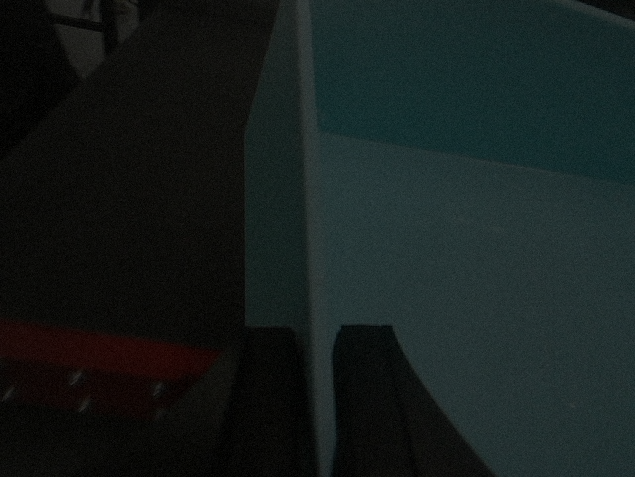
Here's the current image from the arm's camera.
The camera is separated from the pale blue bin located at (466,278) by 0.25 m.
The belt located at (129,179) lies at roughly 0.64 m from the camera.
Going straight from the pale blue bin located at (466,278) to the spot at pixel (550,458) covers 0.09 m.
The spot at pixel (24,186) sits 0.58 m from the camera.
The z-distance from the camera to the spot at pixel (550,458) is 0.22 m.
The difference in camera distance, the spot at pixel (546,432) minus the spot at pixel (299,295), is 0.10 m.
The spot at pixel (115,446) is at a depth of 0.46 m.
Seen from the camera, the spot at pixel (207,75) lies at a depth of 0.88 m.
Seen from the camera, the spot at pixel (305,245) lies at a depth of 0.13 m.
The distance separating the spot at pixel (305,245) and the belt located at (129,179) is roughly 0.56 m.
